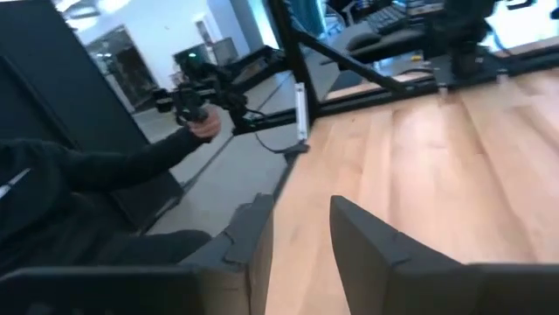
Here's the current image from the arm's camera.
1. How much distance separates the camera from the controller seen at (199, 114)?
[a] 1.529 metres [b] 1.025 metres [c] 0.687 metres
[c]
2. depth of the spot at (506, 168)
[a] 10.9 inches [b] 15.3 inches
[b]
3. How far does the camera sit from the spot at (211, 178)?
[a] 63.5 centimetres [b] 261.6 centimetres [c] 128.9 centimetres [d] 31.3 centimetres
[b]
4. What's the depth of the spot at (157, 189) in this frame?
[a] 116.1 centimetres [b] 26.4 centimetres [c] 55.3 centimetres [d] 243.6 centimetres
[d]
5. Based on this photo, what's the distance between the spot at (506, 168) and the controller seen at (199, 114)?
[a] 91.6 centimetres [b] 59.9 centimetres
[b]
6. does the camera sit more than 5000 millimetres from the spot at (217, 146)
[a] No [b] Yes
[a]
